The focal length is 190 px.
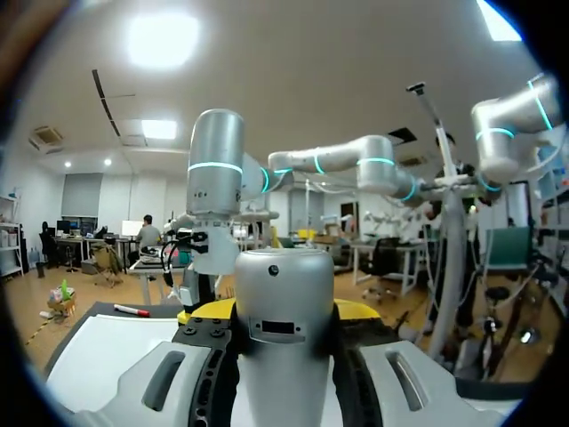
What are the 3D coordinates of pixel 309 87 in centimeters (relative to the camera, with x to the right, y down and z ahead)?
(24.0, -154.8, 179.7)

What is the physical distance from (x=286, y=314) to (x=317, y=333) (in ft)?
0.061

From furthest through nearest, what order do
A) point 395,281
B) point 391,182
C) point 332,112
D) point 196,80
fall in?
point 395,281
point 332,112
point 196,80
point 391,182

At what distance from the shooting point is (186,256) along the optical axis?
50.26 inches

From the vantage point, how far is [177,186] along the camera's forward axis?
4103mm

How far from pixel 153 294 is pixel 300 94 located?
3.421 meters

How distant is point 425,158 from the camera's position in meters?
3.262

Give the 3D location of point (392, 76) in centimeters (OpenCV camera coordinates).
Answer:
(111.9, -156.3, 135.7)

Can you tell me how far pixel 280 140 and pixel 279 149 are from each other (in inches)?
13.12

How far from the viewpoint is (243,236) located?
15.428ft

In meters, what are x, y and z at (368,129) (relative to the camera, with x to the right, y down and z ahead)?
(1.277, -1.463, 2.595)

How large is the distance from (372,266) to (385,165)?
240.6 centimetres

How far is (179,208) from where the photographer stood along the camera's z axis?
4102mm

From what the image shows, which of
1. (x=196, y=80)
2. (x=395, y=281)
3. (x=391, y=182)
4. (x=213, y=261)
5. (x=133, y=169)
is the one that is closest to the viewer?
(x=213, y=261)

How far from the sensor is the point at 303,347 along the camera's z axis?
7.0cm

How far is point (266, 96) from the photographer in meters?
1.977

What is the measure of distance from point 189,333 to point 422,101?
0.940 m

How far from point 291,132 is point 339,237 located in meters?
2.588

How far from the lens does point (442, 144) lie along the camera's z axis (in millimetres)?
631

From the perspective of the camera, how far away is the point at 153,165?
3512mm

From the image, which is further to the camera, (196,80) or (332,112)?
(332,112)

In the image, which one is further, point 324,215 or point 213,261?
point 324,215

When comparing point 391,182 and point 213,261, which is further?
point 391,182
